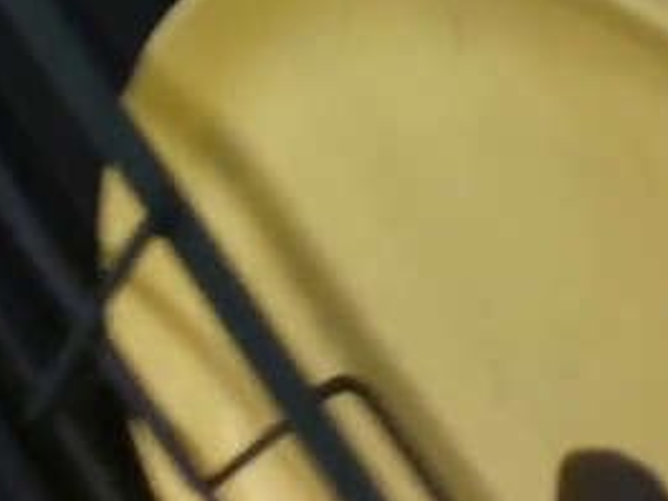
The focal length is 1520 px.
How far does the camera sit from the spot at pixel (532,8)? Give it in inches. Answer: 8.8 in.
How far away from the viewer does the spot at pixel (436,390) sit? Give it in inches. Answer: 10.0 in.
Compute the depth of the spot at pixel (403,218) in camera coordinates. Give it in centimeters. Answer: 25.0 cm.
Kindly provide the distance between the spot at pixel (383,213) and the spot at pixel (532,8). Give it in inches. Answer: 1.8 in.
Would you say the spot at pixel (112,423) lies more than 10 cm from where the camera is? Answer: Yes.
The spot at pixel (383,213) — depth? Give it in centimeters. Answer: 25.2 cm.
